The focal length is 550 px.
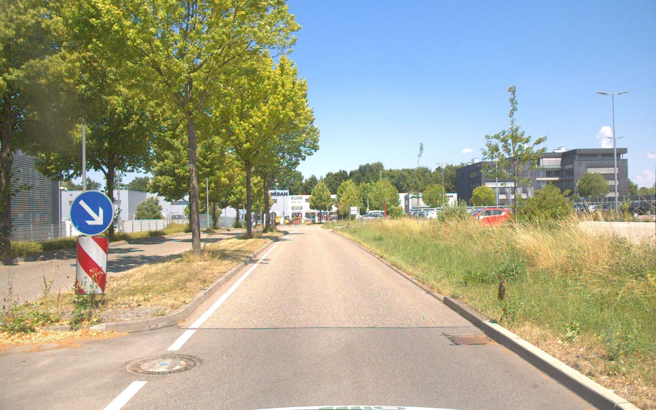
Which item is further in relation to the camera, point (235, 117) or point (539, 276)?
point (235, 117)

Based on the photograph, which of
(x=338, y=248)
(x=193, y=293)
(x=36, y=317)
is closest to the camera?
(x=36, y=317)

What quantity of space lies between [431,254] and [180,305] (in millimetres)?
8423

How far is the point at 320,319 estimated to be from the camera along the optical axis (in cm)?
768

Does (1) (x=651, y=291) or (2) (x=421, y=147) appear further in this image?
(2) (x=421, y=147)

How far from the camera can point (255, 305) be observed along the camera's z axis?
8.87 metres

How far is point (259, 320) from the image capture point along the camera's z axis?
7.68m

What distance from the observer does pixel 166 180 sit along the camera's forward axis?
1628 inches

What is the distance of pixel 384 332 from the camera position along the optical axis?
6.73 m

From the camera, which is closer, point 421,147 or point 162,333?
point 162,333

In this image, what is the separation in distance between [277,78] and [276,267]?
12.7m

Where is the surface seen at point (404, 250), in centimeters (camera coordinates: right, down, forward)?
(217, 141, 1689)

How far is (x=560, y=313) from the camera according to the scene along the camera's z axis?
6736 millimetres

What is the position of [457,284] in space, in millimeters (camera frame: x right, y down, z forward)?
(2246, 1424, 9992)

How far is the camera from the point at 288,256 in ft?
61.5

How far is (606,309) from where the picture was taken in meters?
6.96

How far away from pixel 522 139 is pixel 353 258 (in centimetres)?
632

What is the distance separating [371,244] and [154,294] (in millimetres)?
14425

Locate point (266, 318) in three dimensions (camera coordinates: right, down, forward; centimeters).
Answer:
(-95, 158, 784)

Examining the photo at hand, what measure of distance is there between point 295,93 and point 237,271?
13947 mm

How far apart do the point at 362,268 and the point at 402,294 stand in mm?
4724

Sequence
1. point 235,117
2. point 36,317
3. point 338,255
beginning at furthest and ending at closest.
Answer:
1. point 235,117
2. point 338,255
3. point 36,317

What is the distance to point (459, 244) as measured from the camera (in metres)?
14.5
